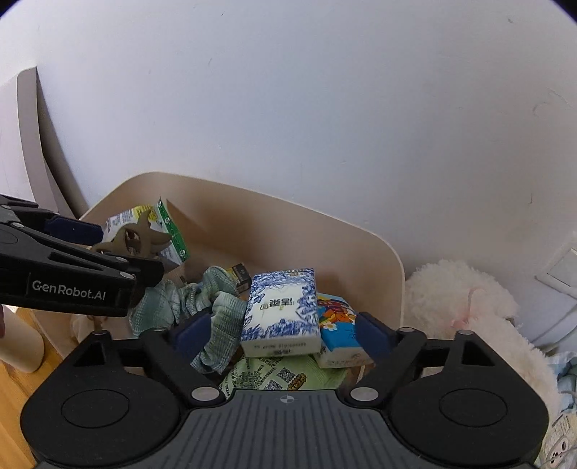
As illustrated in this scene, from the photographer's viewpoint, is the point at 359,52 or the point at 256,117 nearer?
the point at 359,52

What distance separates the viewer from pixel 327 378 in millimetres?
158

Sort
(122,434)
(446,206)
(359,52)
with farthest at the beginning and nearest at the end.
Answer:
(446,206) > (359,52) > (122,434)

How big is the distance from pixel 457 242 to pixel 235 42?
28.8 cm

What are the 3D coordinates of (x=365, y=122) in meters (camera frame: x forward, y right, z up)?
(0.195, 0.067, 0.102)

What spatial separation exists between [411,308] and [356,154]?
14.7cm

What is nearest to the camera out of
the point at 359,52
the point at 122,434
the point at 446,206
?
the point at 122,434

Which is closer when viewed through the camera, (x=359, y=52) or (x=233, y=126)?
(x=359, y=52)

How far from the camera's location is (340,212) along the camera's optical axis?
0.269 metres

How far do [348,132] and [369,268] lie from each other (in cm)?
12.1

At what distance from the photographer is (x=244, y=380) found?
15.0 centimetres

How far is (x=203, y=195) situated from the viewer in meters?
0.262

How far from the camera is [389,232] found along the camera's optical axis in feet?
0.866

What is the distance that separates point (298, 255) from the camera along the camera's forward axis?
10.36 inches

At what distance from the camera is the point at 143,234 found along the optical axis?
18.9 cm

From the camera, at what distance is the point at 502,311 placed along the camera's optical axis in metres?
0.201

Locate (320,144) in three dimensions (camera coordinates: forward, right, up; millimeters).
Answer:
(223, 32, 91)

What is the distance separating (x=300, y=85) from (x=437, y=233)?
19.5 centimetres

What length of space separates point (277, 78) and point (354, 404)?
0.224 metres

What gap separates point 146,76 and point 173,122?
6.6 centimetres

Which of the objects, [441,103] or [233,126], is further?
[233,126]

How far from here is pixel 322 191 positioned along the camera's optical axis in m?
0.257

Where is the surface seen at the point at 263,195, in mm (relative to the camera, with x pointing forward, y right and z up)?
(238, -19, 46)
